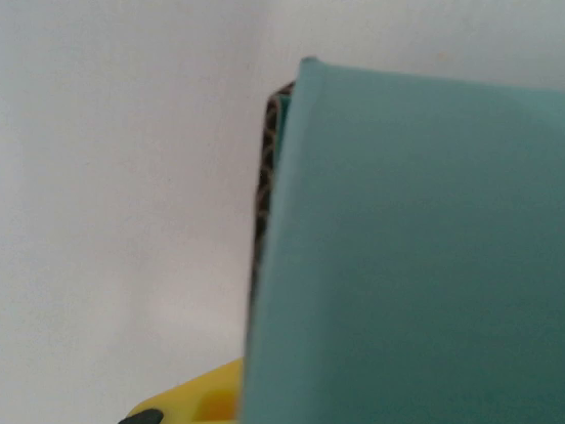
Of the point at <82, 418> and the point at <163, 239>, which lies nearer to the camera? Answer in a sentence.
The point at <163, 239> is in front.
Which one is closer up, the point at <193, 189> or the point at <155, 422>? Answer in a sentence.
The point at <155, 422> is nearer.
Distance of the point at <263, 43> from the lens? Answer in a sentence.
It's 10.3 centimetres away.
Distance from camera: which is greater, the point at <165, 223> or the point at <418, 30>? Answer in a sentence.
The point at <165, 223> is further away.
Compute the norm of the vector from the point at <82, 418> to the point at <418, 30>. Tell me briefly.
Approximately 23.6 centimetres.
